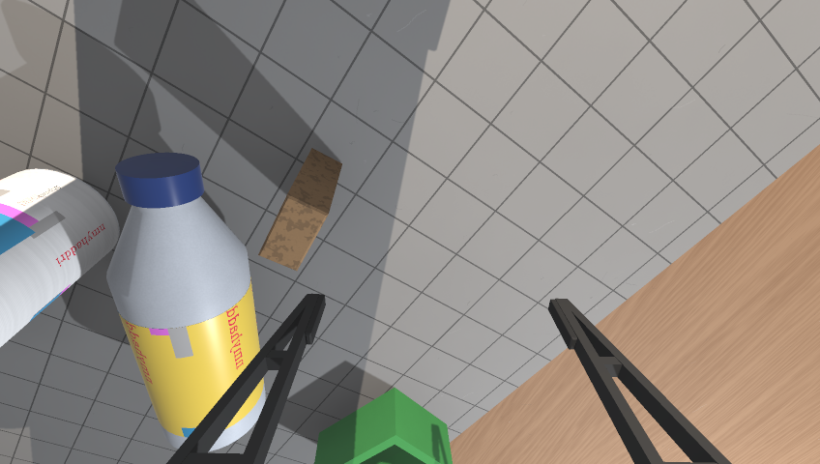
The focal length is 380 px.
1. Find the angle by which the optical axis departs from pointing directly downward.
31°
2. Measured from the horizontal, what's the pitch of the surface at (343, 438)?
90°
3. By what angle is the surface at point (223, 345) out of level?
48°
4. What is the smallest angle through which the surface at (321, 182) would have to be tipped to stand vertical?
0°
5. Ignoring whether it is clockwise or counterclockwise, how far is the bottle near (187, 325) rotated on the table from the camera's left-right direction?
84°
